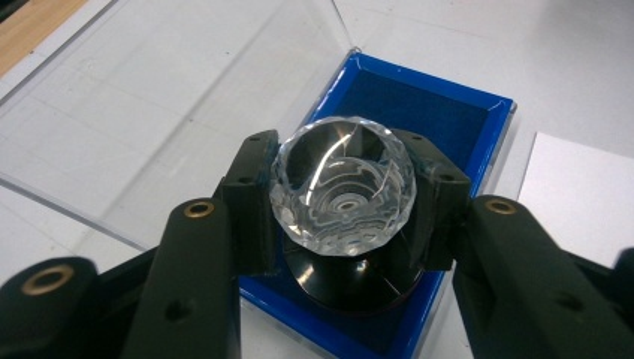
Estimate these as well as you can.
<question>Please give distance of the surface at (461,154) from the surface at (325,100).</question>
<answer>roughly 68 millimetres</answer>
<question>Check which of the surface at (325,100) and the surface at (166,29) is farther from the camera.</question>
<answer>It's the surface at (166,29).</answer>
<question>Report the point-to-point distance between the surface at (613,199) and the surface at (166,29).</question>
<answer>Roughly 276 millimetres.</answer>
<question>I need the actual distance from the surface at (574,124) to the surface at (283,340), not the on-screen one.</question>
<answer>170 millimetres or so.</answer>
<question>Say the depth of the surface at (461,154).</question>
<answer>142 millimetres, roughly.</answer>
<question>Tell me the distance from the viewpoint to the surface at (574,124).</question>
<answer>Somewhere near 158 millimetres.</answer>
